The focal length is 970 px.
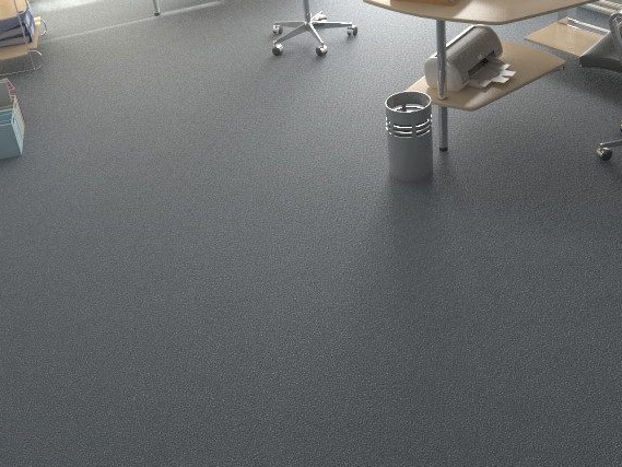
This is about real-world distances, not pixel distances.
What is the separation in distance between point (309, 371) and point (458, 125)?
6.31ft

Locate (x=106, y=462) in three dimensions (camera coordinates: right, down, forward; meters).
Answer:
(-0.71, 0.79, 3.30)

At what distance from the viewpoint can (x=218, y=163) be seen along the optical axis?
194 inches

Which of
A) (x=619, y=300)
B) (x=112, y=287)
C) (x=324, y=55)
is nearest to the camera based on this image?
(x=619, y=300)

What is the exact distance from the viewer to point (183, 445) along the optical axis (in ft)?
10.9

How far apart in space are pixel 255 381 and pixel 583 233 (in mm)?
1555

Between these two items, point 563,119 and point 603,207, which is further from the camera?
point 563,119

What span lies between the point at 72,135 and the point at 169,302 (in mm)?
1751

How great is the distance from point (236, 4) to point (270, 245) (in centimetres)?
295

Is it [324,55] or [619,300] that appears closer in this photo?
[619,300]

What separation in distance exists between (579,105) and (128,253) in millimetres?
2415

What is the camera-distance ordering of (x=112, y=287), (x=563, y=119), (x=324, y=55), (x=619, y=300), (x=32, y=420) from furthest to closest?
(x=324, y=55), (x=563, y=119), (x=112, y=287), (x=619, y=300), (x=32, y=420)

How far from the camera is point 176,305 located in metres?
3.99

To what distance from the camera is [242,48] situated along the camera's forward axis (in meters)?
6.09

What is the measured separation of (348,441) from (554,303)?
3.42 feet

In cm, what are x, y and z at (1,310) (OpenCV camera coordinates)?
(-133, 33, 408)

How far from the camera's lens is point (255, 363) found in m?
3.65

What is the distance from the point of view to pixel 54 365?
3.75 m

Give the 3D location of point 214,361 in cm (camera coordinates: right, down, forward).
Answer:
(-37, 49, 368)

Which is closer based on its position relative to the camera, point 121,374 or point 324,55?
point 121,374

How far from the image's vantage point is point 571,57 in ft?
18.1

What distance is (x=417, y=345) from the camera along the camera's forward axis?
365 centimetres

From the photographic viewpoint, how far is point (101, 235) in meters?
4.48
